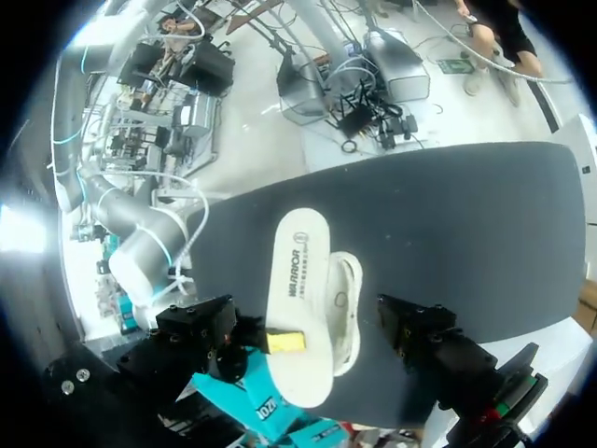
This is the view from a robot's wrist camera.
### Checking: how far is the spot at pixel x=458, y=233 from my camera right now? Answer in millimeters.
249 mm

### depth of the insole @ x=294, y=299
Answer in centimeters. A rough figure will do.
20 cm

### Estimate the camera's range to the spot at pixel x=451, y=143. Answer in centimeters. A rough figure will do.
72 cm

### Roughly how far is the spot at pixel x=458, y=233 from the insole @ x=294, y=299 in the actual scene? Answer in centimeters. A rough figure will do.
27 cm

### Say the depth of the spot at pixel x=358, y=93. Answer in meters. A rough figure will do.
0.84 m

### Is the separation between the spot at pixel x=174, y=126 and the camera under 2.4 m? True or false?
true

